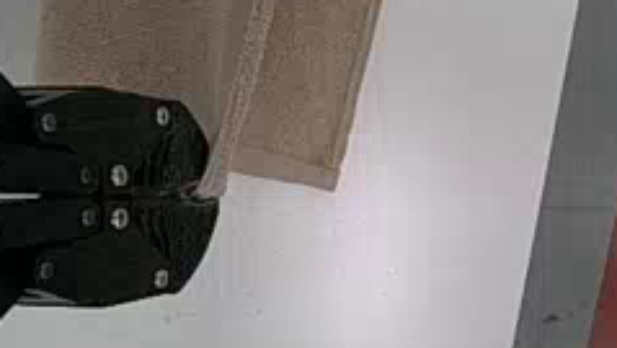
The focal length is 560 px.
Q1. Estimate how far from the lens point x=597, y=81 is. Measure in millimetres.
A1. That's 1782 mm.

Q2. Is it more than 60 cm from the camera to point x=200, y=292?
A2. nope

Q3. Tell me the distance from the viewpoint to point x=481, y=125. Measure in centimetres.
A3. About 43.6 cm.

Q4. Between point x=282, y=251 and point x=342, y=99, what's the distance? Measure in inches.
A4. Estimated: 4.1 in.

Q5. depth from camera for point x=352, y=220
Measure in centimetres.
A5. Its depth is about 39.2 cm.

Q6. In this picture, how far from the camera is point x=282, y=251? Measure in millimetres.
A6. 369 mm.

